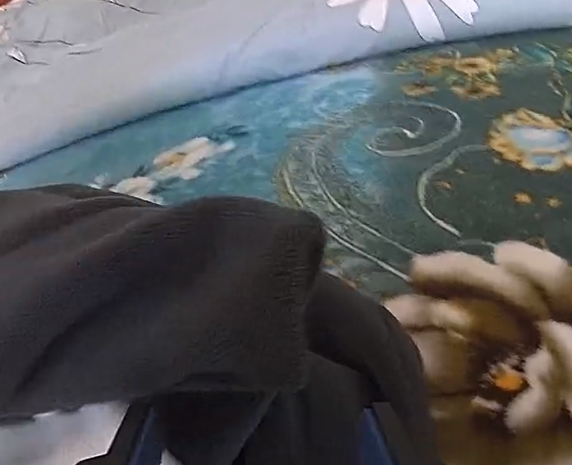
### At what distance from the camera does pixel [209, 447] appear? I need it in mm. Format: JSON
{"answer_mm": 112}

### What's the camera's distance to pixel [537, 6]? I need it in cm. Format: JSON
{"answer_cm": 43.8}

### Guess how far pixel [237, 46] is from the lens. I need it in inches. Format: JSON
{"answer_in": 21.5}

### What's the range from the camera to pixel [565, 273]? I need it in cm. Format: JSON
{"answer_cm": 22.0}

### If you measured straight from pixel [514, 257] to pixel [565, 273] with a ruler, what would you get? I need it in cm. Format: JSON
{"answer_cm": 2.9}

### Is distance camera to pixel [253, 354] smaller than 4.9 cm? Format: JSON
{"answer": false}

